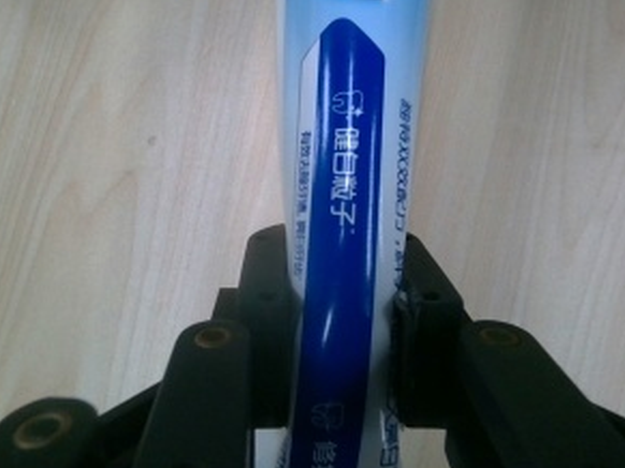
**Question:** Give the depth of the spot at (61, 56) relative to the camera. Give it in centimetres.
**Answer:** Looks like 17.2cm.

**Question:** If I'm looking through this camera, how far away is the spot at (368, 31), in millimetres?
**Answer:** Roughly 73mm.

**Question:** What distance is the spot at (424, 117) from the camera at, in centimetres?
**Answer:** Depth: 17.9cm.

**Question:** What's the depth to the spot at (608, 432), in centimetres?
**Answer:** Maybe 5.5cm.

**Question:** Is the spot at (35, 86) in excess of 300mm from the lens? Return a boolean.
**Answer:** false

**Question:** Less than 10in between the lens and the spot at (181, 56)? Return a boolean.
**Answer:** true

